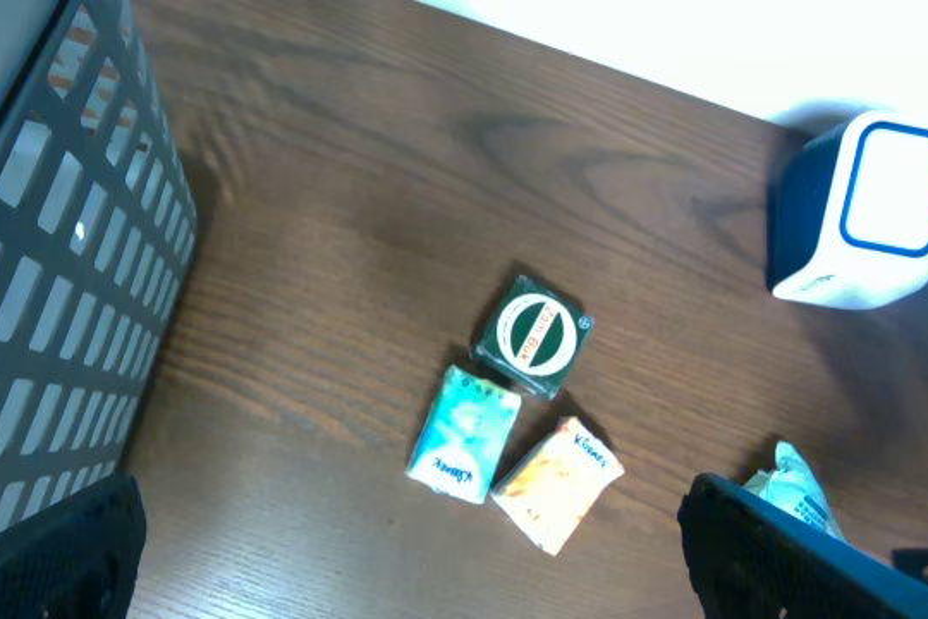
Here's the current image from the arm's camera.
**To push the mint packet seen at (475, 410) away from the gripper, which side of it should your hand go on, right or left, as seen from the camera?**
left

**On a round trip from its current spot to the mint packet seen at (475, 410) and back, does the gripper's return leg head left in the camera view?**
yes

